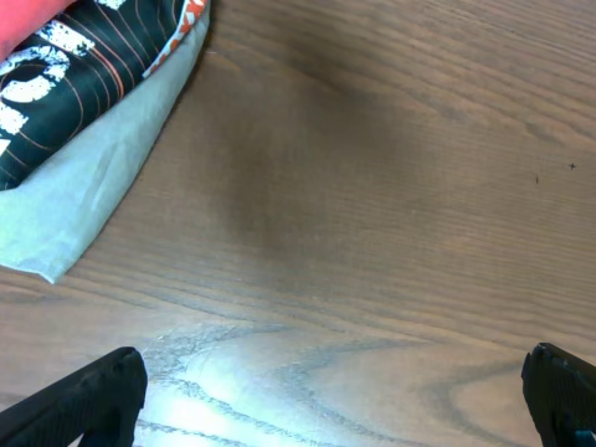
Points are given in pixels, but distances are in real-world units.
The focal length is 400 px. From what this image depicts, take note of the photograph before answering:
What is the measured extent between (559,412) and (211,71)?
0.986 ft

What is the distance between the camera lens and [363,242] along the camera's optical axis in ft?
1.003

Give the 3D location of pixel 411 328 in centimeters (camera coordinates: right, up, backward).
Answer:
(8.7, -8.1, -30.2)

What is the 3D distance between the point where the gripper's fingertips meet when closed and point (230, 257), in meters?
0.208

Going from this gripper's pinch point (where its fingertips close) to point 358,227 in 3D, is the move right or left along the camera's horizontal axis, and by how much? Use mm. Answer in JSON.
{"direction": "right", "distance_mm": 38}

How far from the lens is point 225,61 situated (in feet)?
1.018

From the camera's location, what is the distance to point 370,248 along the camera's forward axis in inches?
12.03

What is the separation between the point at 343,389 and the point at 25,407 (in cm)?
25.5

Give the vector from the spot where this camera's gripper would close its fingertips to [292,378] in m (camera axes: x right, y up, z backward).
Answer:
(-0.012, -0.077, -0.196)

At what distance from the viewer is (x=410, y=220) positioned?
31.1 centimetres

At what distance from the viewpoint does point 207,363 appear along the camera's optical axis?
286 mm

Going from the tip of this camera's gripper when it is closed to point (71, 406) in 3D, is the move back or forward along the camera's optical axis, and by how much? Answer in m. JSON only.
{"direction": "back", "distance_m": 0.021}

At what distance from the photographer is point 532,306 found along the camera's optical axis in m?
0.314

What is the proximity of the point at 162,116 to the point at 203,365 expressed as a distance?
0.173m

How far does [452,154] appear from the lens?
0.320 metres

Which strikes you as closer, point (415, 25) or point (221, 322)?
point (221, 322)

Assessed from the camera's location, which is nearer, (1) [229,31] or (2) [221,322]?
(2) [221,322]

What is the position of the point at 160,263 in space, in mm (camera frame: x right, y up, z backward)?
(-94, -28, -290)

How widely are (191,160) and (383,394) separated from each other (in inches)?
8.74

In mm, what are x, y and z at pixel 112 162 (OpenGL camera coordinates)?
(-117, 39, -266)

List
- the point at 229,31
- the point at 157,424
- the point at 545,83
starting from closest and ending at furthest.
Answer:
1. the point at 157,424
2. the point at 229,31
3. the point at 545,83

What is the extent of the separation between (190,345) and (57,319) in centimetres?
8.7

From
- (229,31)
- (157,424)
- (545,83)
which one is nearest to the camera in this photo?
(157,424)

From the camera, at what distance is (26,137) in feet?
0.748

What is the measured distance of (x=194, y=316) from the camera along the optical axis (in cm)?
28.8

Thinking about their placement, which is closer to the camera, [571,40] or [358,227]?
[358,227]

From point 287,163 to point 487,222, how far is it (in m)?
0.169
